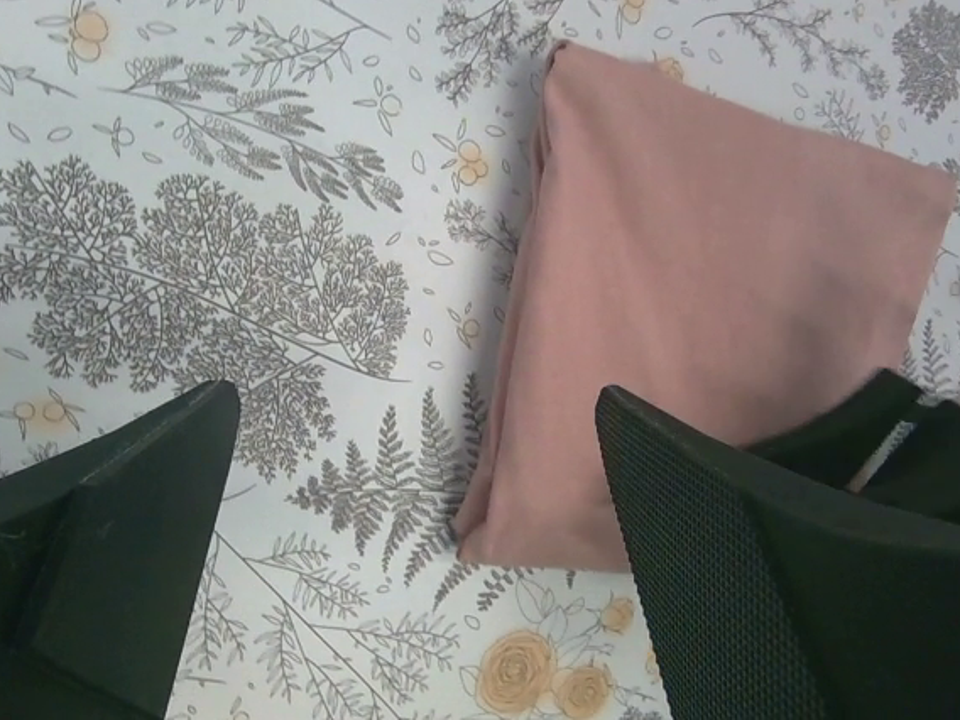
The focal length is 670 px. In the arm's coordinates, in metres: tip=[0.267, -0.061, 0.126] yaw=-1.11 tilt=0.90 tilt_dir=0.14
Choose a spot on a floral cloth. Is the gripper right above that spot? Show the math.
Floral cloth: pixel (203, 144)
Where the gripper would land: (306, 355)
Error right in the picture: about -0.037 m
Error up in the picture: about 0.076 m
Picture right, in the arm's axes = (cos(yaw), sin(yaw)) = (cos(-1.11), sin(-1.11)) = (0.445, -0.896)
Picture up, in the arm's axes = (-sin(yaw), cos(yaw)) = (0.896, 0.445)
Move = error right * picture right + error up * picture up = -0.037 * (0.445, -0.896) + 0.076 * (0.896, 0.445) = (0.052, 0.067) m
Goal = tip + move = (0.267, -0.061) + (0.052, 0.067) = (0.319, 0.006) m
Distance to move = sqrt(0.052^2 + 0.067^2) = 0.085 m
Lined up (within 0.02 m)? 0.085 >= 0.02, so no
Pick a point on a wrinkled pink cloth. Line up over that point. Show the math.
Wrinkled pink cloth: pixel (725, 262)
Where the gripper would land: (306, 355)
Error right in the picture: about 0.183 m
Error up in the picture: about 0.039 m
Picture right, in the arm's axes = (cos(yaw), sin(yaw)) = (cos(-1.11), sin(-1.11)) = (0.445, -0.896)
Picture up, in the arm's axes = (-sin(yaw), cos(yaw)) = (0.896, 0.445)
Move = error right * picture right + error up * picture up = 0.183 * (0.445, -0.896) + 0.039 * (0.896, 0.445) = (0.116, -0.147) m
Goal = tip + move = (0.267, -0.061) + (0.116, -0.147) = (0.383, -0.208) m
Distance to move = sqrt(0.116^2 + (-0.147)^2) = 0.187 m
Lined up before moving (within 0.02 m)? 0.187 >= 0.02, so no
